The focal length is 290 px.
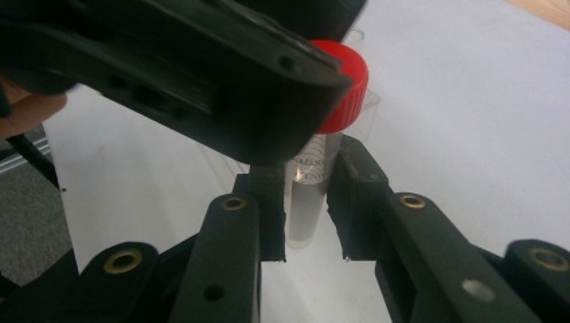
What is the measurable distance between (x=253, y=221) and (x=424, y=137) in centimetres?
21.3

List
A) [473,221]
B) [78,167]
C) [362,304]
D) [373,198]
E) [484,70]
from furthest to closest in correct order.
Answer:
1. [484,70]
2. [78,167]
3. [473,221]
4. [362,304]
5. [373,198]

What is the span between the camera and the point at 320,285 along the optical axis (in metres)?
0.182

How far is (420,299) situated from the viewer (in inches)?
2.18

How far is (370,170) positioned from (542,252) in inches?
1.56

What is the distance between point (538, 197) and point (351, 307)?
0.158 metres

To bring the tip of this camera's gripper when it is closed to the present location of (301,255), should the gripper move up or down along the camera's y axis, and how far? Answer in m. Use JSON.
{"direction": "down", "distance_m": 0.055}

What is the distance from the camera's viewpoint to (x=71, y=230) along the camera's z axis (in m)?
0.210

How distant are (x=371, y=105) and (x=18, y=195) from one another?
1309 millimetres

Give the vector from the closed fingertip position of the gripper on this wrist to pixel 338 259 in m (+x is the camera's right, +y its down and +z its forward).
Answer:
(0.026, 0.057, 0.078)

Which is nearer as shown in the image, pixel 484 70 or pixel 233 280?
pixel 233 280

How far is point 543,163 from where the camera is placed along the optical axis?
22.2 centimetres

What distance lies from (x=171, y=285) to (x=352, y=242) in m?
0.048

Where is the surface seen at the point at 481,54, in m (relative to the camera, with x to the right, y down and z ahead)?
(0.199, -0.108, 0.292)

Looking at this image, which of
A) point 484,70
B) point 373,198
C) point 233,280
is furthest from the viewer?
point 484,70

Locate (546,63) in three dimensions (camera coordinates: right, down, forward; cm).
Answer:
(25.3, -9.4, 28.0)

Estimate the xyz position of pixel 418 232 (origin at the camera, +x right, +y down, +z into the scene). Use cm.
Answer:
(2.9, 1.5, 6.2)

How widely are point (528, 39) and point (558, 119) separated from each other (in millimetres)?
109

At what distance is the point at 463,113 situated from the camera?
9.90 inches

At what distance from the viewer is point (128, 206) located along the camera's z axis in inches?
8.56

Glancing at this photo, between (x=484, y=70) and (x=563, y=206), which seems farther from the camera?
(x=484, y=70)

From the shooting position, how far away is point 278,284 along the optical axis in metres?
0.184

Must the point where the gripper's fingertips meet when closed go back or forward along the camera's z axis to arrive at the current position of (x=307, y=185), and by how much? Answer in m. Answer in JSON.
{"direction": "back", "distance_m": 0.023}

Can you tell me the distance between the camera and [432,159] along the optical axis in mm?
228

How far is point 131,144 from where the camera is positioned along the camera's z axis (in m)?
0.249

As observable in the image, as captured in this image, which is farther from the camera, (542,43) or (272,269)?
(542,43)

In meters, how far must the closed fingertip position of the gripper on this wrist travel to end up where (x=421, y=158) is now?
0.153
